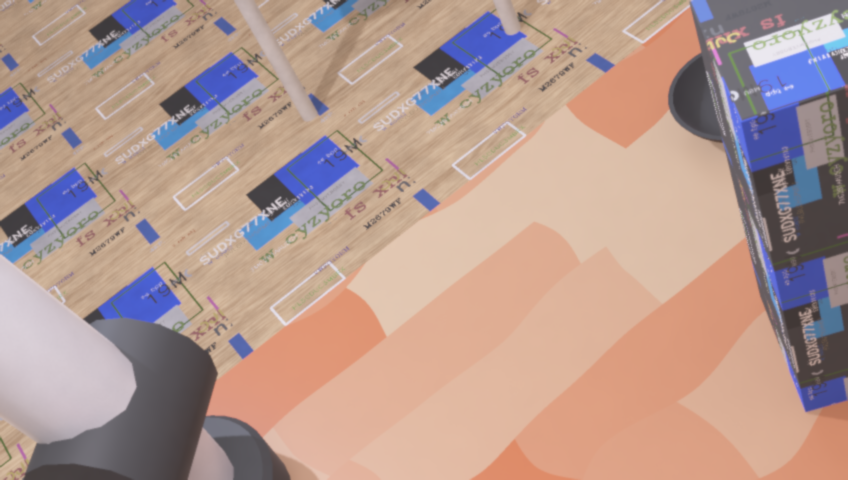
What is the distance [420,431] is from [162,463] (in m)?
0.155

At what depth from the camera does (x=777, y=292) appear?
21.86 inches

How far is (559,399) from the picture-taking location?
674 millimetres

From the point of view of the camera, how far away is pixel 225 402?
0.752 meters

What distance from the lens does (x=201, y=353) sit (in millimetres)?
635

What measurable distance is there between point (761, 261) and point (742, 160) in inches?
3.41

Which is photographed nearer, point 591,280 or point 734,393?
point 734,393

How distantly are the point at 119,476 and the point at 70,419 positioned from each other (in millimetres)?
34

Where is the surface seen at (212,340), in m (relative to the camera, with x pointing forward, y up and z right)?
(1.936, -0.154, -0.323)

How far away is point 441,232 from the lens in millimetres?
780

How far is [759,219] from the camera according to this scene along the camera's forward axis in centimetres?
52.7

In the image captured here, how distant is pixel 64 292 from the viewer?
2123 millimetres

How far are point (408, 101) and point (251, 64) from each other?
0.377m

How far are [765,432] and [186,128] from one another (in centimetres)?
180.2

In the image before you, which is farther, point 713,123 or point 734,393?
point 713,123

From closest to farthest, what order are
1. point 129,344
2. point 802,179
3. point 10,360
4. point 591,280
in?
point 802,179 → point 10,360 → point 129,344 → point 591,280

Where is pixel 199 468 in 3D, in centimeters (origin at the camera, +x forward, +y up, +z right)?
(63.8, -11.5, -11.3)

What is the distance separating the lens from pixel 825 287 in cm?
55.0

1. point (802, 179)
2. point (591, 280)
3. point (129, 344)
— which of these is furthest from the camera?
point (591, 280)

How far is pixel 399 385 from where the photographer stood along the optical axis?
71.6 cm

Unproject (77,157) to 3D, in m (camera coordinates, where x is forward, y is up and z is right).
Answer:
(2.352, 0.153, -0.643)

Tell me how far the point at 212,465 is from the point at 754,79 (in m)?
0.337

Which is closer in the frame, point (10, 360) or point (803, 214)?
point (803, 214)
